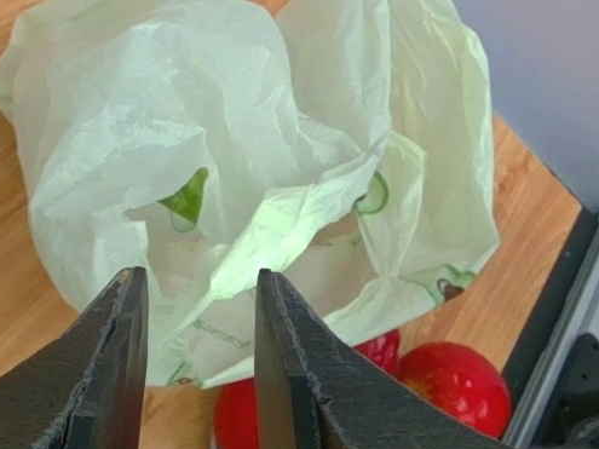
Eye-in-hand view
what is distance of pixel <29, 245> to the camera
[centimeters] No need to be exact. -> About 49 centimeters from the camera.
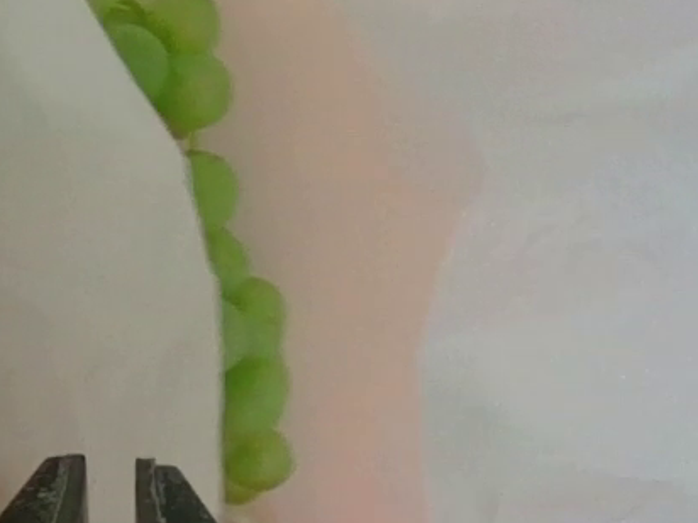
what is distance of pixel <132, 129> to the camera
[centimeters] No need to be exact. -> About 28 centimeters from the camera.
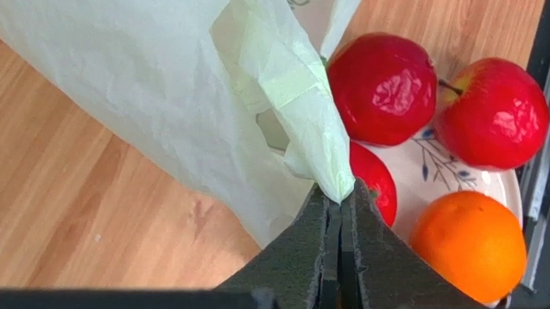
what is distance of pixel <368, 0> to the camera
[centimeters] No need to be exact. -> About 44 centimeters from the camera.
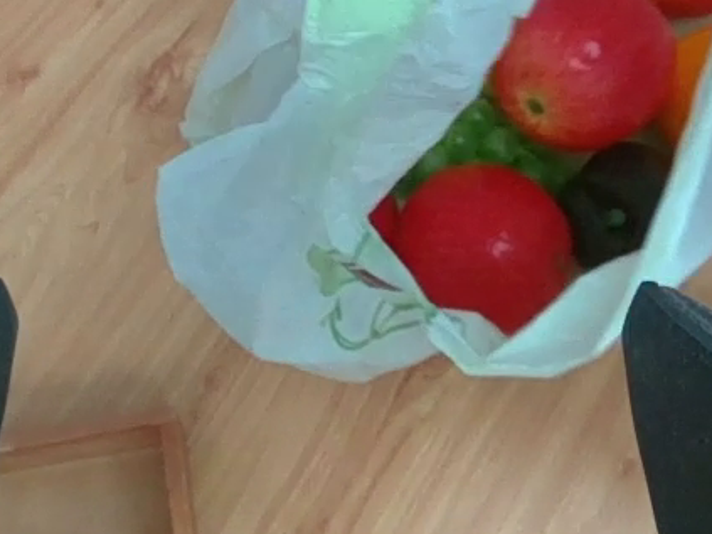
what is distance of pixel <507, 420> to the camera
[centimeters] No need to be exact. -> About 51 centimeters from the camera.
